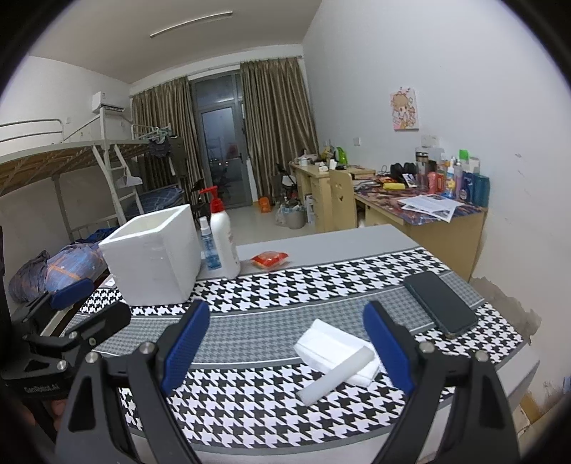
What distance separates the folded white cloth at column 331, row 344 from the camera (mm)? 267 mm.
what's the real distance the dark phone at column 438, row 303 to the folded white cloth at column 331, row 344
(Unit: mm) 194 mm.
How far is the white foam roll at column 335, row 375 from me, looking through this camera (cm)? 22.3 cm.
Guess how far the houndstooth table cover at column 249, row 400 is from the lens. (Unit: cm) 21.0 cm.
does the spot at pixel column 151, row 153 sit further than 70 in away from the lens Yes.
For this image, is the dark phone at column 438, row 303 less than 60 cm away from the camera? Yes.
